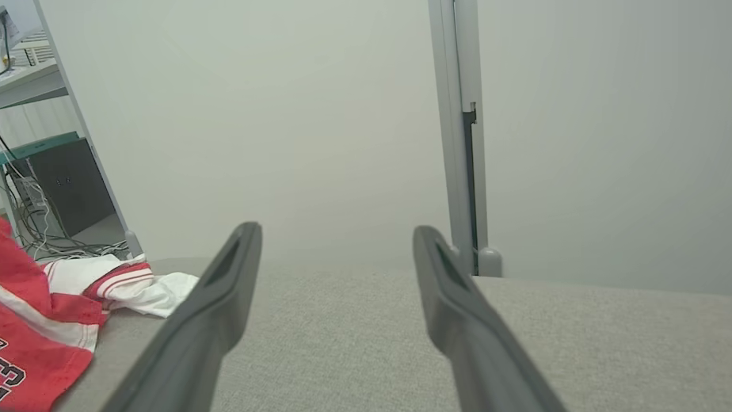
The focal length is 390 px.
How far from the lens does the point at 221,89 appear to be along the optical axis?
807 millimetres

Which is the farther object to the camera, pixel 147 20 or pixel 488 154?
pixel 147 20

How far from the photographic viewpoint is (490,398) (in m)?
0.062

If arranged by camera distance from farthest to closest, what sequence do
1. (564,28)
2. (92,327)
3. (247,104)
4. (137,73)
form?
(137,73)
(247,104)
(564,28)
(92,327)

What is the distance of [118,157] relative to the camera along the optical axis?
1027mm

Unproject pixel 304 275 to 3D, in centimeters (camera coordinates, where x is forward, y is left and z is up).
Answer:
(49.0, 7.9, -8.9)

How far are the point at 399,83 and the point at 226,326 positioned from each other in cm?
63.1

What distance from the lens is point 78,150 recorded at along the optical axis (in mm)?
1945

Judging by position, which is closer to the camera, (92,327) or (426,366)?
(426,366)

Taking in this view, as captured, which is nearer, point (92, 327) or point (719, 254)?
point (92, 327)

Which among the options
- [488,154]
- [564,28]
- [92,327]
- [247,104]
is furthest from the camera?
[247,104]

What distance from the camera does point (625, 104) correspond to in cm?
55.1

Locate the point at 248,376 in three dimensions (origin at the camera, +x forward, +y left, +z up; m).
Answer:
(0.313, 0.098, -0.142)

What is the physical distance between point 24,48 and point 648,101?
76.83 inches

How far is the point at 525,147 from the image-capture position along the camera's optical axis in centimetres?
62.4

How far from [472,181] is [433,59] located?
0.710ft

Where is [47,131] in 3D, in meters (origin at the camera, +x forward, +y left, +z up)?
(2.217, 1.942, 0.459)

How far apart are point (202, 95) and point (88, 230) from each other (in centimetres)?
161.5

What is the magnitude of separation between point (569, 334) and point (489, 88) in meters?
0.412

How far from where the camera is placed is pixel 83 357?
356 mm

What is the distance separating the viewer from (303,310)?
0.401m

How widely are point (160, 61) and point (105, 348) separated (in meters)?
0.684

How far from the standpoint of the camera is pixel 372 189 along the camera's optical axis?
75.8 centimetres
